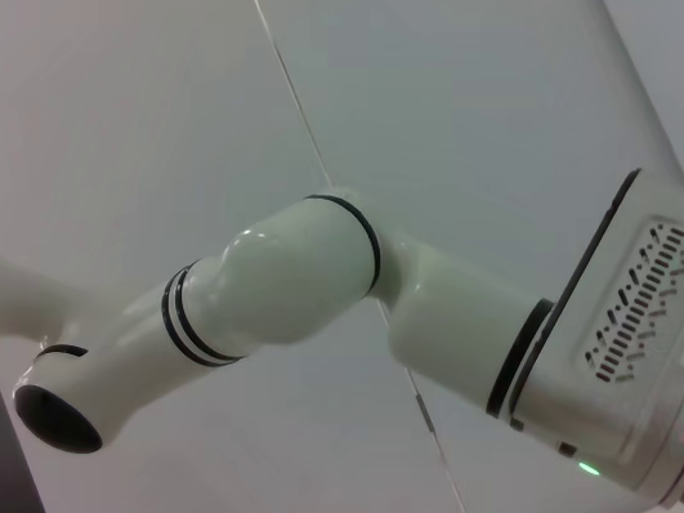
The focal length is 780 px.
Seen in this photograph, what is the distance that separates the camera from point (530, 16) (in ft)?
2.882

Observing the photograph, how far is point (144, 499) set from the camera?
863mm

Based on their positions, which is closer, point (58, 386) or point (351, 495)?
point (58, 386)

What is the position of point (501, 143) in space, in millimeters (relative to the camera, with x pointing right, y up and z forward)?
(181, 128, 877)

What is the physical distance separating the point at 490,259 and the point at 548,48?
0.249m

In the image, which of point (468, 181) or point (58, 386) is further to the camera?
point (468, 181)

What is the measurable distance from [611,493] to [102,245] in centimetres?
62.7

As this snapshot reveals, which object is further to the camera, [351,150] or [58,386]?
[351,150]

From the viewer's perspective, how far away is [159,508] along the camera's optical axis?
2.832 feet

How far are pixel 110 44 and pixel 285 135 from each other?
0.211 metres

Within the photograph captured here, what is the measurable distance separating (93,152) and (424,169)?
36.2 centimetres

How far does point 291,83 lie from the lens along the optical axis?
874 millimetres

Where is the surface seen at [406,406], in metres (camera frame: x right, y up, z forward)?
(0.072, -0.168, 0.872)

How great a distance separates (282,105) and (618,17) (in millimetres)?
380

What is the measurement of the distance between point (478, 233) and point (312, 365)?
9.36 inches

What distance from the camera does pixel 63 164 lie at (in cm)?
86.4

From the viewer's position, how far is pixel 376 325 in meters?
0.873

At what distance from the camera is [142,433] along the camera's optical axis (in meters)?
0.865

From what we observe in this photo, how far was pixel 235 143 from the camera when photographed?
0.869 m

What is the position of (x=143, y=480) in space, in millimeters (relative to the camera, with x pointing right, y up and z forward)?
(-214, -242, 864)

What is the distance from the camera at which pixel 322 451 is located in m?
0.868
